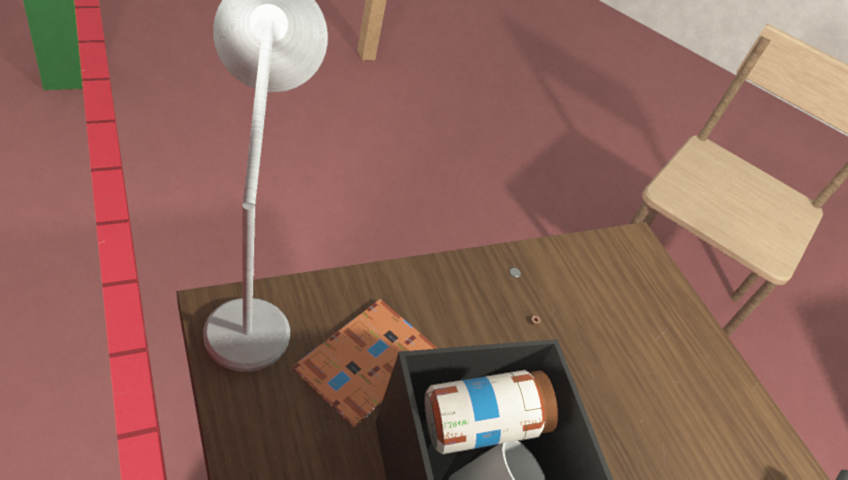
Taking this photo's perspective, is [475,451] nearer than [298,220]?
Yes

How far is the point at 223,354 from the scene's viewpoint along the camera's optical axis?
3.018 ft

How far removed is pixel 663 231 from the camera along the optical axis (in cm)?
256.7

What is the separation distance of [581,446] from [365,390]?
0.965 feet

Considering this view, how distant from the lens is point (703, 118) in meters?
3.135

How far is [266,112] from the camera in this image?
254.8cm

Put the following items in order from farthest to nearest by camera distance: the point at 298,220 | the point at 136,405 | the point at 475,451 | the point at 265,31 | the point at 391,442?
the point at 298,220, the point at 475,451, the point at 391,442, the point at 265,31, the point at 136,405

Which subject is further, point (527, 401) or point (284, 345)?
point (284, 345)

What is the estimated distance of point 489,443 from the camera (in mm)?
760

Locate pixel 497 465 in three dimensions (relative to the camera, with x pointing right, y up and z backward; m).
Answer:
(0.079, -0.244, -0.761)

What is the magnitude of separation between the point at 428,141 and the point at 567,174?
542 mm

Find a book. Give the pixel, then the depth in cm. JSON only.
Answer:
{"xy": [360, 361], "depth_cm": 96.6}

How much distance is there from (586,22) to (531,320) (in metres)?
2.778

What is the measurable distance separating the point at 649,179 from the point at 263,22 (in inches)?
88.97

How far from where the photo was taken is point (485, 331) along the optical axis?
105.6 centimetres

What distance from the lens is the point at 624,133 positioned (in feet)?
9.613

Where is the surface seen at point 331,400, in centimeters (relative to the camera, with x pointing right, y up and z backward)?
(-12.0, -20.9, -91.8)

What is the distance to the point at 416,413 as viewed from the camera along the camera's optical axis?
75.0cm
